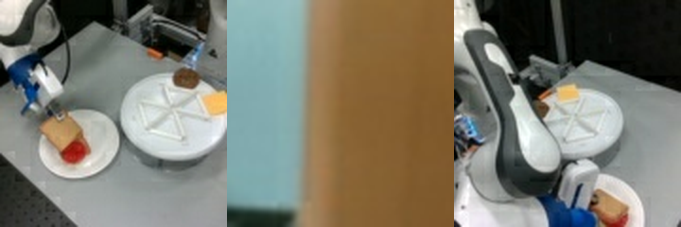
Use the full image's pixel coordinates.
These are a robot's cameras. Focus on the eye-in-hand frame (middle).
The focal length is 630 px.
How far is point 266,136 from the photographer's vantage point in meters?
0.305

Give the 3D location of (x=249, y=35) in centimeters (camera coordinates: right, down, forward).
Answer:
(-4.4, -3.8, 31.7)

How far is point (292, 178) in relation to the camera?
0.953ft

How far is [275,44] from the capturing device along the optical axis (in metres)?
0.304

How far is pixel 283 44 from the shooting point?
0.983ft

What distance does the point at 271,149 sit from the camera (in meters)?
0.302

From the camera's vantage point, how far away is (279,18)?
30.3 cm

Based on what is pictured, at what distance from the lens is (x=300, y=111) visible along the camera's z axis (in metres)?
0.290

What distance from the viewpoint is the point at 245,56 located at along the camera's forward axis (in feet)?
1.044

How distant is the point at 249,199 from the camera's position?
0.310 meters
